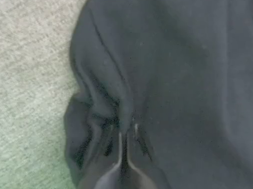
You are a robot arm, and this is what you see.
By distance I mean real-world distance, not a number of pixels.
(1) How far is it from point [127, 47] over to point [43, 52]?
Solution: 3.8 centimeters
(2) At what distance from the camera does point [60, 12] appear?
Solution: 10.7 centimeters
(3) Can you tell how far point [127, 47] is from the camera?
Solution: 11.6 centimeters
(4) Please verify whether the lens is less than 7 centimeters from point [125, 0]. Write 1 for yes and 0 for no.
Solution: 0
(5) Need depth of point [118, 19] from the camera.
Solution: 11.5 centimeters
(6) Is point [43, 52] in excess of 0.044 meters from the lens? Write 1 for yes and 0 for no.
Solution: 1
